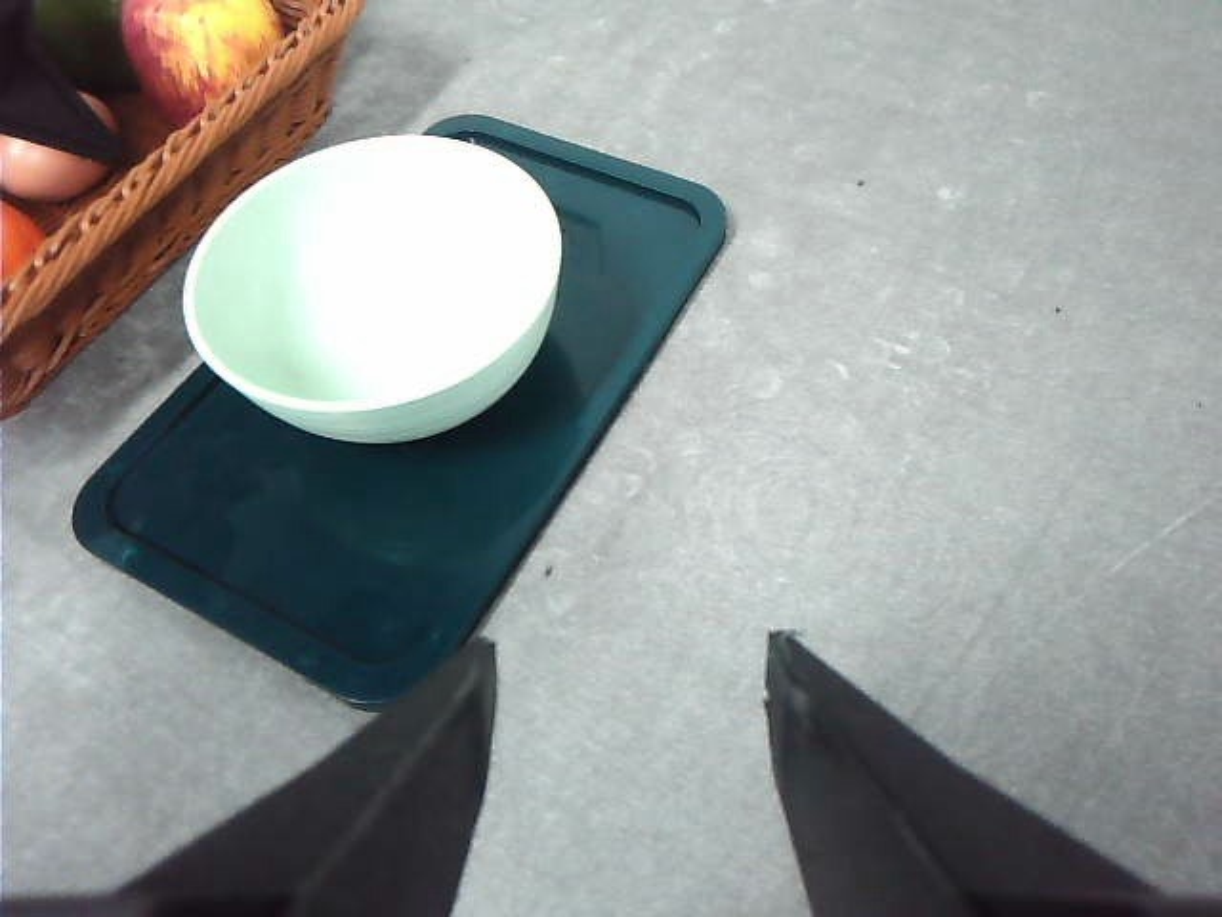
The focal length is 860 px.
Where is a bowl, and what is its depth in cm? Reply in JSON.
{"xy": [371, 287], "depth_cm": 35.9}
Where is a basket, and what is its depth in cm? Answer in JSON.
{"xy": [121, 234], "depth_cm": 35.2}
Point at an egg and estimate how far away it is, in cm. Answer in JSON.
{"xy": [35, 172], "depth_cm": 38.1}
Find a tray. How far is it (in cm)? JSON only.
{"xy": [350, 558], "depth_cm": 31.2}
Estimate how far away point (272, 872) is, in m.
0.070
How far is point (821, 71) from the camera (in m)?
0.454
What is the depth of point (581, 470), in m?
0.332
